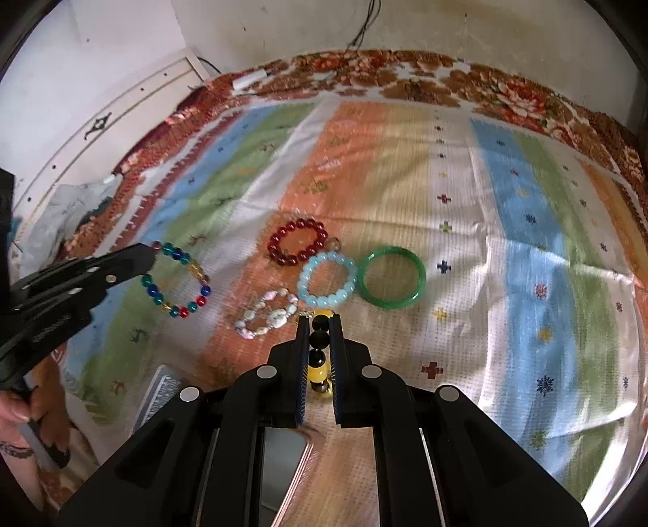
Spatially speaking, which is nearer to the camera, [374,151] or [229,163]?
[374,151]

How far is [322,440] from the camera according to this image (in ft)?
0.575

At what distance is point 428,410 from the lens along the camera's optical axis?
0.065 meters

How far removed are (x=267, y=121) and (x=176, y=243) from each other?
38.9 centimetres

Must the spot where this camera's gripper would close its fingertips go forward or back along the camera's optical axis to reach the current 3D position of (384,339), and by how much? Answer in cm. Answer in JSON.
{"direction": "forward", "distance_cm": 9.6}

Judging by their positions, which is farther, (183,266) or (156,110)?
(156,110)

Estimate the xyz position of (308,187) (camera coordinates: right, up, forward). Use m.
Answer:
(-0.023, 0.119, 0.364)

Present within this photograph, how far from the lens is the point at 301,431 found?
13.2 cm

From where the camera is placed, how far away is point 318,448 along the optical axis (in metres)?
0.169

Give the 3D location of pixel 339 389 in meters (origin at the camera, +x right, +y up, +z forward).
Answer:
(0.006, -0.041, 0.075)

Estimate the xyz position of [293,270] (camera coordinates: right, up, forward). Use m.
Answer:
(-0.034, -0.006, 0.286)

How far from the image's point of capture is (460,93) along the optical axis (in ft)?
1.679

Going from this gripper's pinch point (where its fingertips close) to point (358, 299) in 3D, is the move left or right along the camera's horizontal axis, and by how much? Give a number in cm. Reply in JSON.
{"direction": "right", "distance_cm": 3.5}

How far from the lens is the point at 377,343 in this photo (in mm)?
224

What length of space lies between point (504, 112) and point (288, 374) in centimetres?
79.3

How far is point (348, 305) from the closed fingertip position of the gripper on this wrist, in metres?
0.124

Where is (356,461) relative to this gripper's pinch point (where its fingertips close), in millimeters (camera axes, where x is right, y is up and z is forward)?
(27, -127, 31)

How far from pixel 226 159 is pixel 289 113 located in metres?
0.216

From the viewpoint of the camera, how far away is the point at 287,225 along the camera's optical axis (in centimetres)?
32.0

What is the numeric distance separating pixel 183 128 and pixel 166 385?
0.807 meters

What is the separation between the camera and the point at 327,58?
697 millimetres

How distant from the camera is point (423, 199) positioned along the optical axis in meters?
0.311

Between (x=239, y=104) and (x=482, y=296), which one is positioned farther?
(x=239, y=104)

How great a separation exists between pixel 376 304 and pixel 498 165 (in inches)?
13.74

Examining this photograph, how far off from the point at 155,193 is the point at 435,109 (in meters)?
0.685

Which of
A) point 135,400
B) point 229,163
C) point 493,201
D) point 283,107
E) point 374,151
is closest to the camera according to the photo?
point 135,400

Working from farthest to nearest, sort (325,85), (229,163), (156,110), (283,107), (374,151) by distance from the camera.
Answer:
1. (156,110)
2. (325,85)
3. (283,107)
4. (229,163)
5. (374,151)
